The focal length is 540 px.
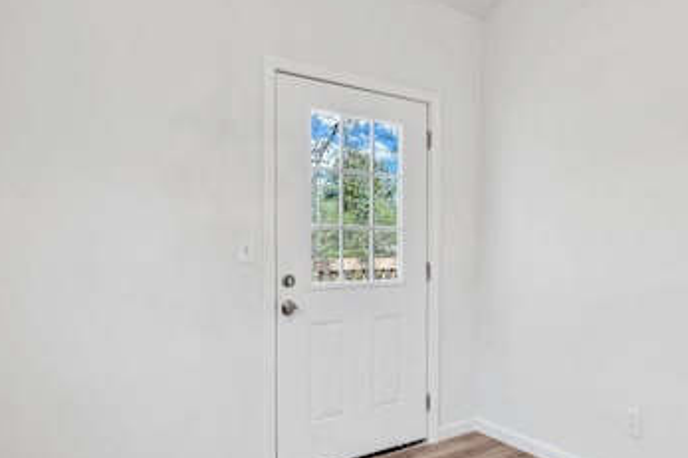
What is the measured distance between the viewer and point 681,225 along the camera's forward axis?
2211 millimetres

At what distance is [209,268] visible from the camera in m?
2.70

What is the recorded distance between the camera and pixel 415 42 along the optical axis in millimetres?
3244

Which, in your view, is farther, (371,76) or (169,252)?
(371,76)

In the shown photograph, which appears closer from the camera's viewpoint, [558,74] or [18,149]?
[18,149]

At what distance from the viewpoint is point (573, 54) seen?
281cm

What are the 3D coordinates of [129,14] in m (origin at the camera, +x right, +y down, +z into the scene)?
(-0.86, -0.90, 2.58)

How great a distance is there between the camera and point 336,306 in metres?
3.01

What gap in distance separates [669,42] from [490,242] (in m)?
1.54

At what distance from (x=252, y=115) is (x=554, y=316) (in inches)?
74.9

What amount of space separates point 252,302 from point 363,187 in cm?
86

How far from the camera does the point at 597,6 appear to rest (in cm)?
268

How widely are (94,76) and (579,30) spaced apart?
2311 mm

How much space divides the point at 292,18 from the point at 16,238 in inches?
61.8

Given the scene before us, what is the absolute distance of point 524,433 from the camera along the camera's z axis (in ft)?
10.0

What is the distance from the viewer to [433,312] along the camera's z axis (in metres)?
3.29

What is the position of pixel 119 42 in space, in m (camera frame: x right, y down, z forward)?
(-0.89, -0.77, 2.56)

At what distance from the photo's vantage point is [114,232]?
8.30ft

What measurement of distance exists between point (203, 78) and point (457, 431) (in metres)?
2.48

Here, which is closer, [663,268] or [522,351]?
[663,268]

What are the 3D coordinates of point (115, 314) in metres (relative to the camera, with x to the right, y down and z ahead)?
(-0.92, 0.37, 2.52)
